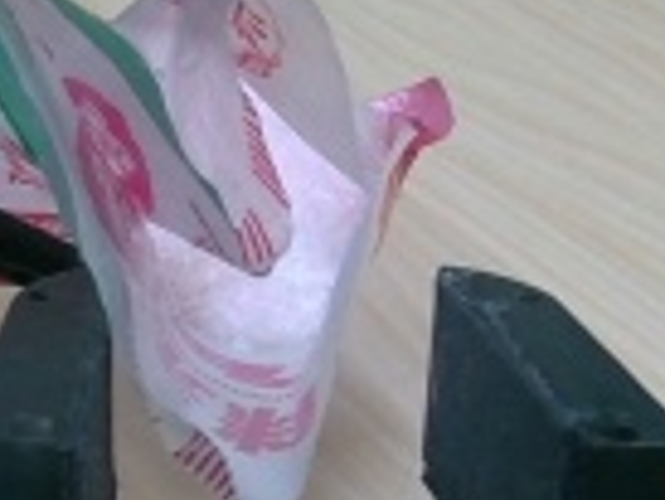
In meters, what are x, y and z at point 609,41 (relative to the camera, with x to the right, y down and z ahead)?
(0.102, -0.078, 0.418)

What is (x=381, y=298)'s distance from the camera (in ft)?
1.040

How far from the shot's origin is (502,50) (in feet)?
1.351

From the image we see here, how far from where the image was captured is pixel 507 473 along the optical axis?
0.088m

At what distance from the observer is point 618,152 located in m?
0.369

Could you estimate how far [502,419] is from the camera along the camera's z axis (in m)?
0.089

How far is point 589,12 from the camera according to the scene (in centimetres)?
43.3

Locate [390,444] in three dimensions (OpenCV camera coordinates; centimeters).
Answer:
(1.4, 5.1, 28.0)

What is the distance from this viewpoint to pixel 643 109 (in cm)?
38.7

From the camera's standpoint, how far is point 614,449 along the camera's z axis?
0.076 m

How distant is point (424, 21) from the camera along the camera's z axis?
42.6 centimetres

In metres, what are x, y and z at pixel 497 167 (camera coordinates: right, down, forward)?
(0.053, -0.027, 0.362)
